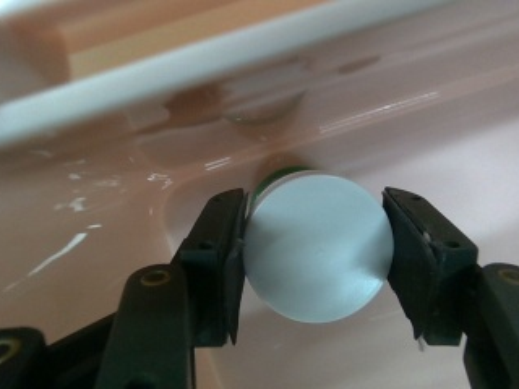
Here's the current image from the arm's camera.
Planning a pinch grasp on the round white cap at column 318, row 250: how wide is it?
4.0 centimetres
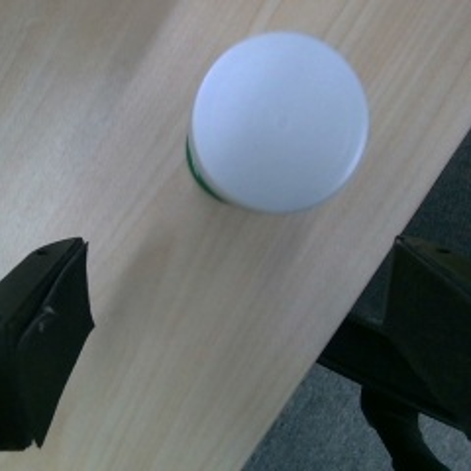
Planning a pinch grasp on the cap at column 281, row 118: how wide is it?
3.8 centimetres
